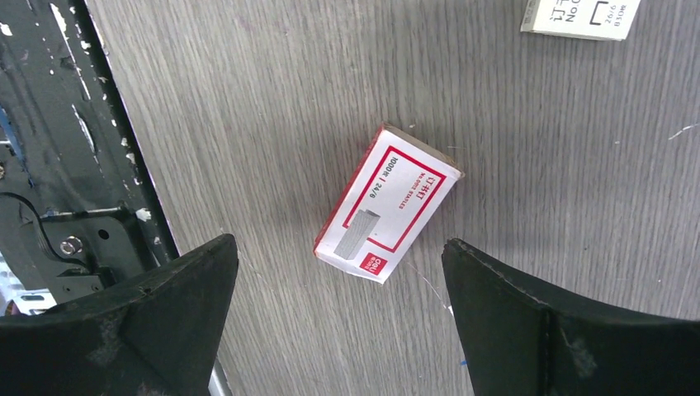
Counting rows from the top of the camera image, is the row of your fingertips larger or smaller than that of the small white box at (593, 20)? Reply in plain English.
The row number is larger for the fingertips.

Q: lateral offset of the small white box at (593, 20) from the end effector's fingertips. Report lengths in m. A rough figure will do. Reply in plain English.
Seen from the wrist camera, the small white box at (593, 20) is offset from the fingertips by 0.08 meters right.

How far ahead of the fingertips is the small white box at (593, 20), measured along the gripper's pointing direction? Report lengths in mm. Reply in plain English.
Along the tool axis, the small white box at (593, 20) sits beyond the tool tip by 38 millimeters.

